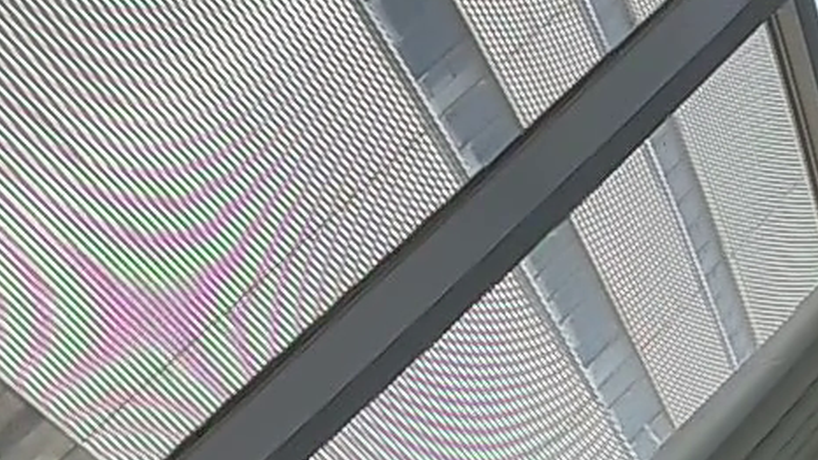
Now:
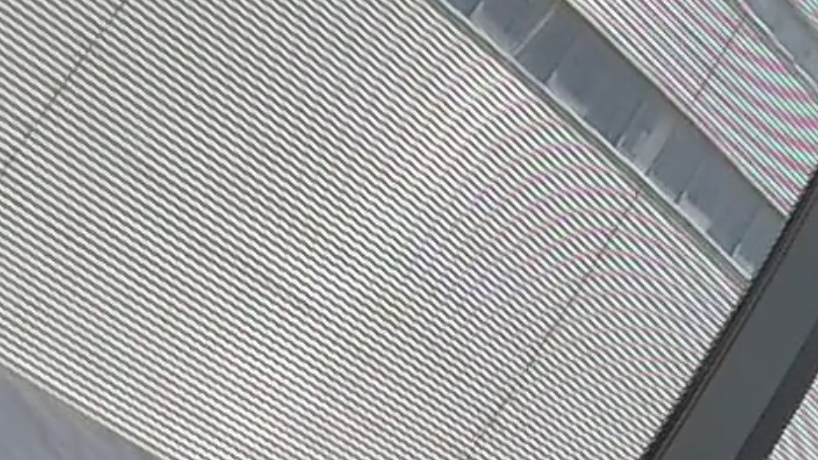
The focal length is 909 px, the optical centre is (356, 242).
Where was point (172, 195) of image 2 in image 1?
out of view
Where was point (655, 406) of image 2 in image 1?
[282, 324]
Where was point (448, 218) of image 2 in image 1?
[109, 93]
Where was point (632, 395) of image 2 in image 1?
[260, 308]
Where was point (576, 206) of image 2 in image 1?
[244, 115]
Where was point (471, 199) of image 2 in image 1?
[137, 81]
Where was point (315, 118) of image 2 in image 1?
out of view
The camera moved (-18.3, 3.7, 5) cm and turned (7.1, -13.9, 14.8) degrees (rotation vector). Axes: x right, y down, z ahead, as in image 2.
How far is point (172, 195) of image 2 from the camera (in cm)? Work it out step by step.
In image 1: out of view, so can't triangulate
Estimated depth ≈ 108.7 cm
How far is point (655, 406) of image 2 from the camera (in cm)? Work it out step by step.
In image 1: (282, 324)
Lens distortion: too large to triangulate
Estimated depth ≈ 141.0 cm
